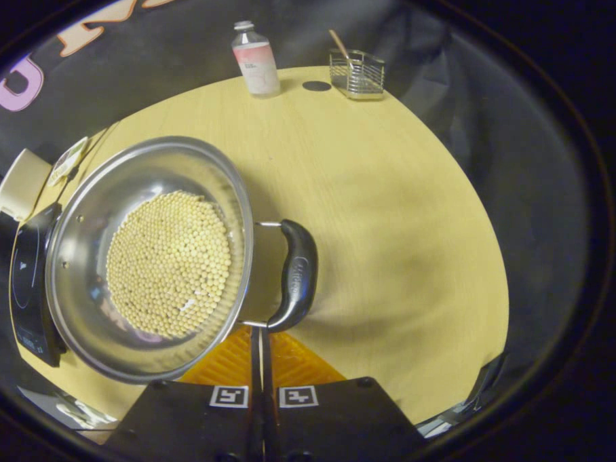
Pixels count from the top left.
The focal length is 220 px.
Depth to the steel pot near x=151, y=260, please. 196 millimeters
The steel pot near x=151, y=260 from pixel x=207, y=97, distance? 394 millimeters
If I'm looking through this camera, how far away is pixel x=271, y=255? 201 millimeters
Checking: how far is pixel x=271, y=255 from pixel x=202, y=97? 424 millimeters
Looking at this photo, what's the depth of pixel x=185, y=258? 199 millimeters
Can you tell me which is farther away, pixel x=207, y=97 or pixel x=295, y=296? Pixel x=207, y=97
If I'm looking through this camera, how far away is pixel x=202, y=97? 345 millimeters
